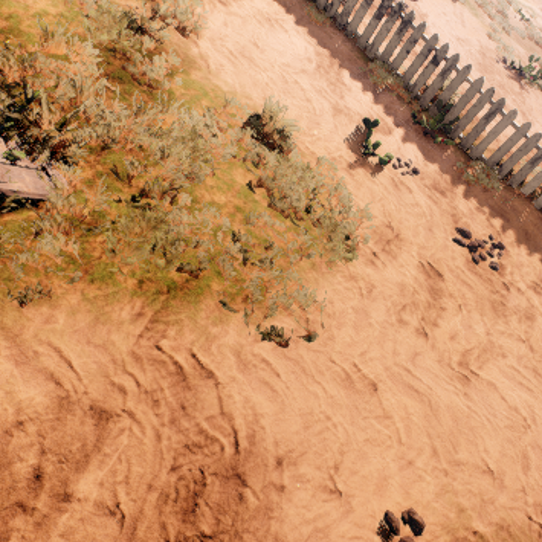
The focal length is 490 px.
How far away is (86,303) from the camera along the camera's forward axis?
11.4 ft

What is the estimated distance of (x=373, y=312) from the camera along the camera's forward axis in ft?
15.1

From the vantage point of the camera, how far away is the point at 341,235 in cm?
494

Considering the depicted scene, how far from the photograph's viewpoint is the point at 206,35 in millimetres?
6153

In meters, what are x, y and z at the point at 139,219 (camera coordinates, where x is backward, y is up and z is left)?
(-3.91, 0.40, 0.96)

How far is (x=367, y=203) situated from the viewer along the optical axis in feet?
17.7

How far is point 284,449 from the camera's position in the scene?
3438 mm

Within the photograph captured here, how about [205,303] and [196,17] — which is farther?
[196,17]

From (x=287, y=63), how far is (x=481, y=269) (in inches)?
150

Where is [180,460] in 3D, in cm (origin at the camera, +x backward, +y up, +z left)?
(-313, -116, 52)

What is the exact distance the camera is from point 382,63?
7885 mm

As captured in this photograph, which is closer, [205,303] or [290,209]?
[205,303]

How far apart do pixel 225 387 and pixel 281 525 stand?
3.18 feet

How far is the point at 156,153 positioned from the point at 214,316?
157 centimetres

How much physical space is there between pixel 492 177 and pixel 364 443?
5.37m

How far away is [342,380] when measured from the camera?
4.01 metres

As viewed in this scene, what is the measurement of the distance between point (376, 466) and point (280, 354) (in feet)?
3.64

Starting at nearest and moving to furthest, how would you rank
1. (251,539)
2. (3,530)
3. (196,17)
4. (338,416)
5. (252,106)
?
1. (3,530)
2. (251,539)
3. (338,416)
4. (252,106)
5. (196,17)

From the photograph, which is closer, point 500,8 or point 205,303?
point 205,303

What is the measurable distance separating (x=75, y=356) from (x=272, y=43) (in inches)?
209

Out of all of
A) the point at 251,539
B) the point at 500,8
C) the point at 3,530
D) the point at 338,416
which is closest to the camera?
the point at 3,530

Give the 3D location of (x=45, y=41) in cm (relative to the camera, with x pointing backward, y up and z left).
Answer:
(-466, 202, 194)

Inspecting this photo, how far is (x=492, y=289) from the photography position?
570 cm
